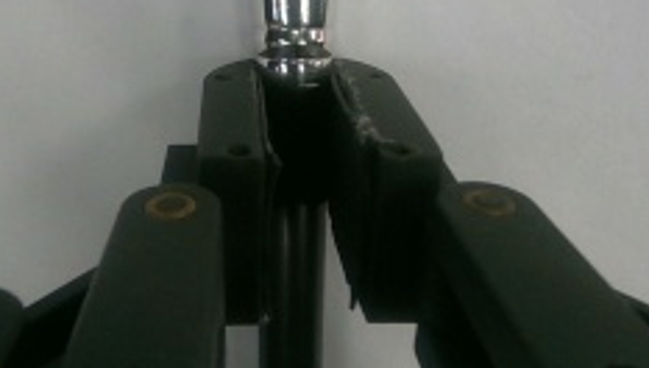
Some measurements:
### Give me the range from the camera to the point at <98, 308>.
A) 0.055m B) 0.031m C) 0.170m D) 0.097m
A

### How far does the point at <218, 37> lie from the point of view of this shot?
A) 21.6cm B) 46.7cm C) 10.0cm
C

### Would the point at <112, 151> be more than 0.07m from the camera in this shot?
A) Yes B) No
A

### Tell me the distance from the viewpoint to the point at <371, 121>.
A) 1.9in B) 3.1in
B

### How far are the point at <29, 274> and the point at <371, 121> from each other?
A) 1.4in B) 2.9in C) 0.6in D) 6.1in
B

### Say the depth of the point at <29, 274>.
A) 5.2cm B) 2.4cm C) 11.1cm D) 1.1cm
C

